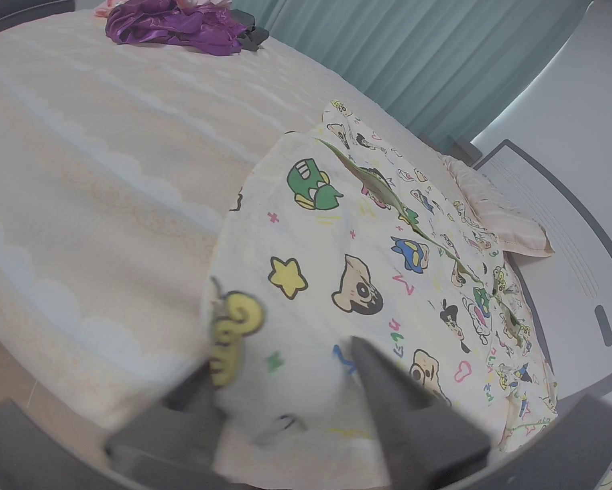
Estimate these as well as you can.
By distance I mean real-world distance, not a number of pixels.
What distance separates the spot at pixel (425, 168) from the spot at pixel (401, 307)?
approx 60.1 cm
In this photo, does the spot at pixel (425, 168) lie less than 100 cm from the point the shot was taken from?
Yes.
How far does the spot at pixel (401, 307) lie from the point of view of this shot?
The spot at pixel (401, 307) sits about 13.4 cm away.
Can you estimate how far the spot at pixel (323, 130) is from the spot at pixel (293, 87)?
20.8 cm
Does the spot at pixel (171, 213) fall at a range of less than 19 cm from the camera?
Yes.
How far off is the spot at pixel (390, 80) from whoever took this picture?
114.2 cm, roughly.
The spot at pixel (293, 87) vs the spot at pixel (323, 130): is the first one farther from the camera?
Yes.
